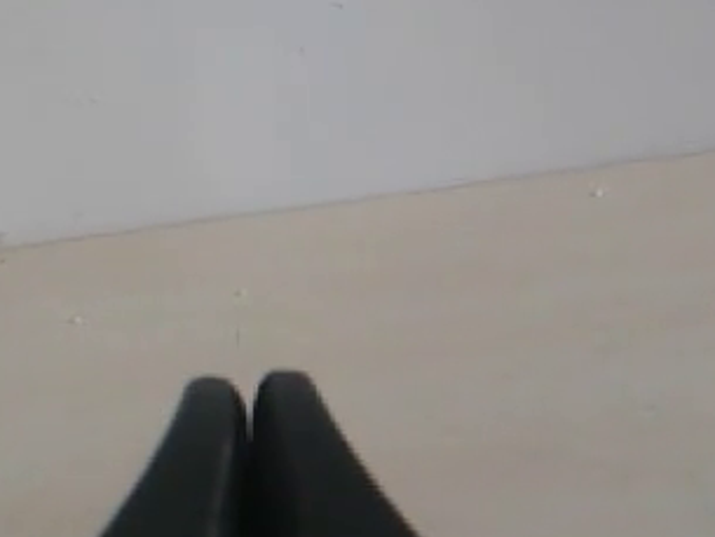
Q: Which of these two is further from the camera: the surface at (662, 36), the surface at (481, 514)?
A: The surface at (662, 36).
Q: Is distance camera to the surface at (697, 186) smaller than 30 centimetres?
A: Nope.
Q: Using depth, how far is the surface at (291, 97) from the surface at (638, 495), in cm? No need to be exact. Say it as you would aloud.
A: Thirty-one centimetres.
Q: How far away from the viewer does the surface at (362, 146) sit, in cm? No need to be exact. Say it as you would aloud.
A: Sixty-nine centimetres.
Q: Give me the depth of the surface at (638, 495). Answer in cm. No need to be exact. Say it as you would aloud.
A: Forty-seven centimetres.
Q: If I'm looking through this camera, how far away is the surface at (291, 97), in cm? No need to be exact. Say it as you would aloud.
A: Sixty-seven centimetres.
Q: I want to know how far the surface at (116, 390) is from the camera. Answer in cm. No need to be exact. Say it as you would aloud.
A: Fifty-seven centimetres.
